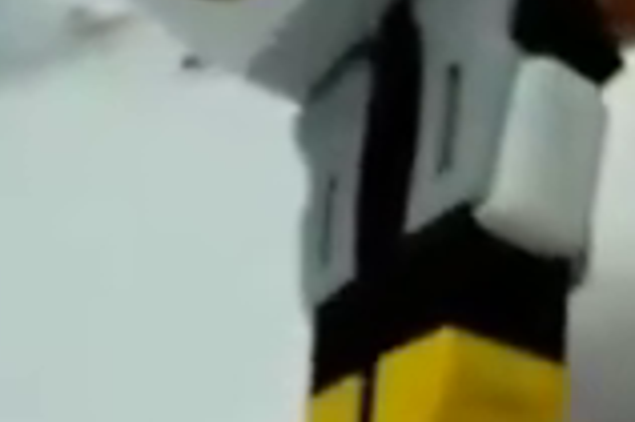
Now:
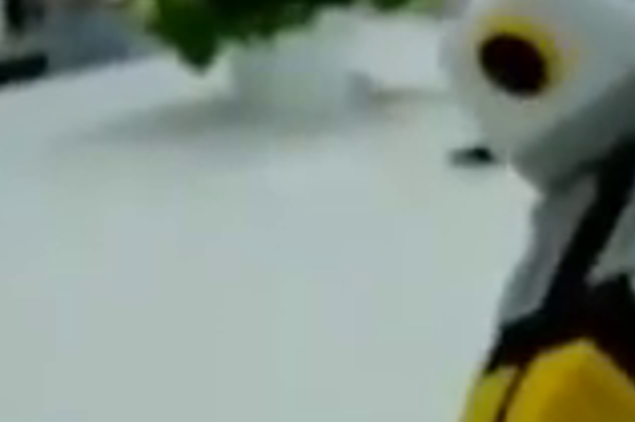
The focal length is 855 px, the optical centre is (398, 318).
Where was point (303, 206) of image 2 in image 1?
[15, 146]
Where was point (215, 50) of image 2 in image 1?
out of view
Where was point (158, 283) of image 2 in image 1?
out of view
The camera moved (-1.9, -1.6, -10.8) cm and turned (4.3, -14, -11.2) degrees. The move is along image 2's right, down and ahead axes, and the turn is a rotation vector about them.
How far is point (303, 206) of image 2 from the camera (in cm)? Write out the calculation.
Same point in image 1: (15, 146)
Lens distortion: too large to triangulate
Depth by eye ≈ 64.0 cm
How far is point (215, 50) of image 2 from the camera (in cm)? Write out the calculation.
Same point in image 1: out of view, so can't triangulate
Depth by eye ≈ 88.6 cm
